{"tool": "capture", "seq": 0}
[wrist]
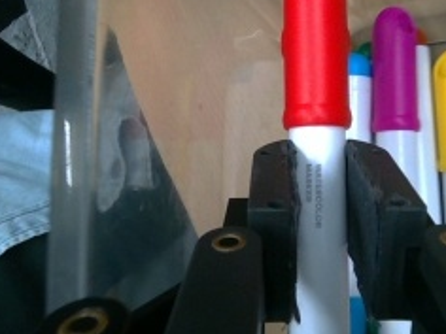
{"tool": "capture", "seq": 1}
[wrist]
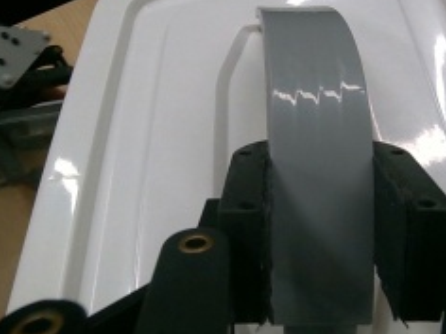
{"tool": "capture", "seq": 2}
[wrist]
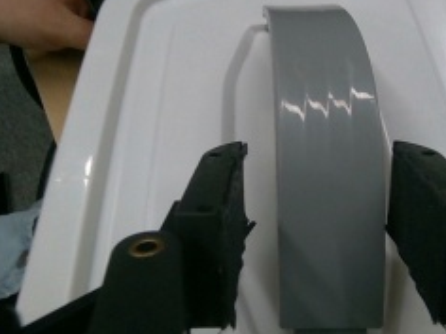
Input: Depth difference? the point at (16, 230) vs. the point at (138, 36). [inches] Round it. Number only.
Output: 5
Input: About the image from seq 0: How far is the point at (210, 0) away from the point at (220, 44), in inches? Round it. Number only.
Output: 1
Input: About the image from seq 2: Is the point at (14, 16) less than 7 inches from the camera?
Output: no
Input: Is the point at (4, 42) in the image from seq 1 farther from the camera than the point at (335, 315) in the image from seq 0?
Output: yes
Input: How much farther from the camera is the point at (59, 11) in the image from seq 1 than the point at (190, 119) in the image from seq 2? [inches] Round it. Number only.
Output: 12
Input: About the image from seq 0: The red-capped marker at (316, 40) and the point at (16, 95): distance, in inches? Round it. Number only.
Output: 15
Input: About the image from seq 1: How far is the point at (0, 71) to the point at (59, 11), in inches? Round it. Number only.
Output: 10
